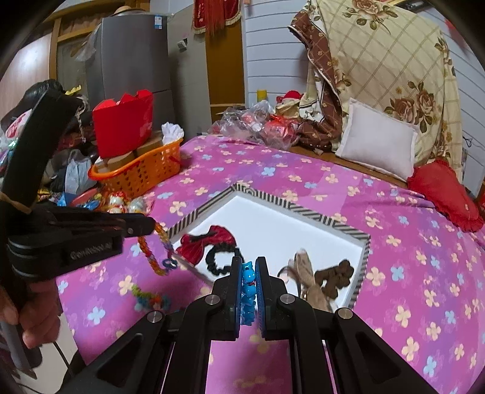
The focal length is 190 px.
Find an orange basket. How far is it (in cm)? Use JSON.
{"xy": [135, 178], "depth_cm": 46.8}
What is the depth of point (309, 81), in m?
0.792
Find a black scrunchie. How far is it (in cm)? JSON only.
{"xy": [223, 246], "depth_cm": 32.5}
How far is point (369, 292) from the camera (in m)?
0.244
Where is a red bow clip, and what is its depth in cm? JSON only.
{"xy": [192, 245], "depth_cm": 32.6}
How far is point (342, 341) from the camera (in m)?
0.046
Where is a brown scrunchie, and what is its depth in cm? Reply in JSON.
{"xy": [337, 277], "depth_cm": 25.4}
